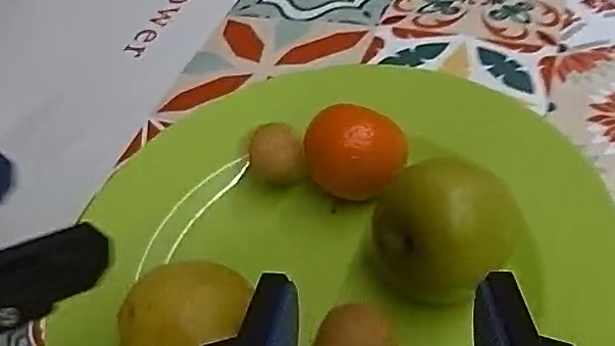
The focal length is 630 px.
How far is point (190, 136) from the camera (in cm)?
27.8
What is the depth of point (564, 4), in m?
0.350
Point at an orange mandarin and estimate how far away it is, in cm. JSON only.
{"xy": [354, 150], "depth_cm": 23.5}
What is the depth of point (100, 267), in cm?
14.7
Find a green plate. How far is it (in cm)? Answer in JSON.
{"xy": [561, 196], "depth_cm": 23.3}
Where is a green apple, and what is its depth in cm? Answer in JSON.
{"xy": [446, 232], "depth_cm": 19.4}
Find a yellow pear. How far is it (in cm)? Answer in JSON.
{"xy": [178, 318], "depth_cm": 17.8}
